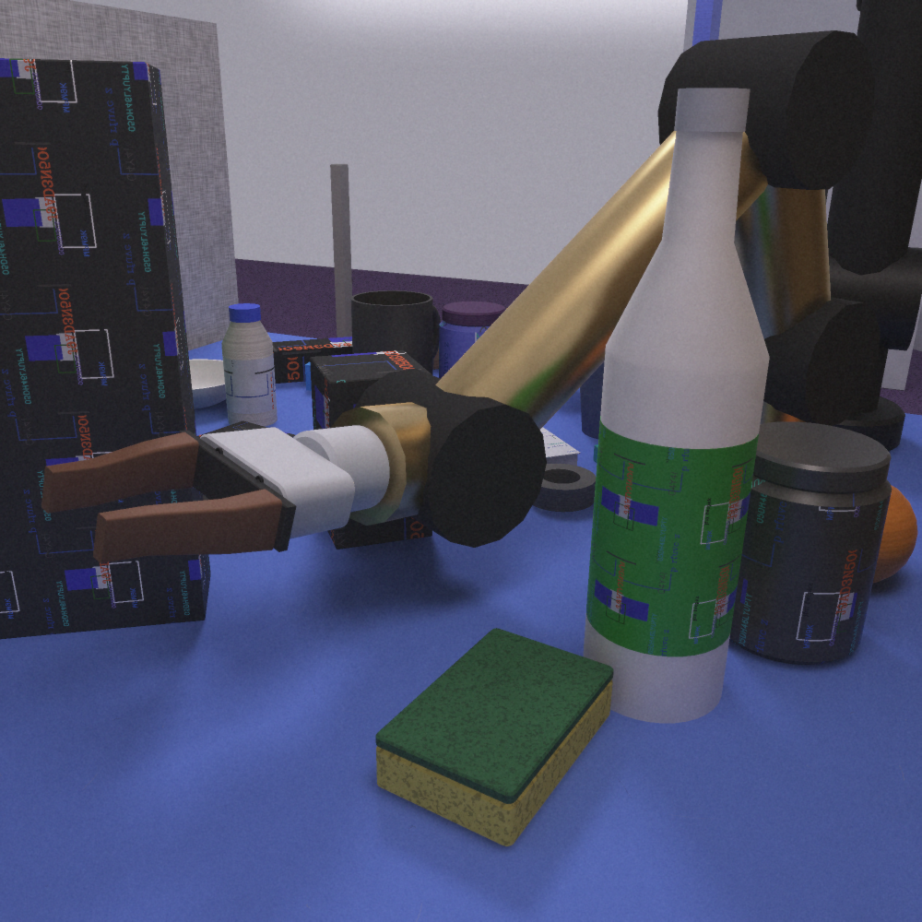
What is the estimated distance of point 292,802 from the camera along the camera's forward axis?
39.4cm

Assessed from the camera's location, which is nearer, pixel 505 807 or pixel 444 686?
pixel 505 807

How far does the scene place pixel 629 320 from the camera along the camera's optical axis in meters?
0.405

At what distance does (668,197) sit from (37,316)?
0.322 m

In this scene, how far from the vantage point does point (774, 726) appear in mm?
448

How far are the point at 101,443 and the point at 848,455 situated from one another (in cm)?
40.8

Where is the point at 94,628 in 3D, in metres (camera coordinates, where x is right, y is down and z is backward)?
(-0.219, 0.100, -0.523)

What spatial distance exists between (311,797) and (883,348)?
0.672m

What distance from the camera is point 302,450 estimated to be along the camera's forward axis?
1.517ft

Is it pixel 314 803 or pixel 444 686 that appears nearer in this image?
pixel 314 803

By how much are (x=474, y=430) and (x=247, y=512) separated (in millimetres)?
155

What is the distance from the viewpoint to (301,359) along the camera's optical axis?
1024 millimetres

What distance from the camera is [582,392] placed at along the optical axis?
0.856 metres

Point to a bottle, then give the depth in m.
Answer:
(249, 368), 0.853 m

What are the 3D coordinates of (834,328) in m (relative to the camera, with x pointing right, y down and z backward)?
(0.253, -0.090, -0.594)

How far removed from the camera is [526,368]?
20.61 inches

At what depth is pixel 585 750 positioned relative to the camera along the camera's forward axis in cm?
42.9

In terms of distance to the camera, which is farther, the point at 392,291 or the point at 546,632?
the point at 392,291
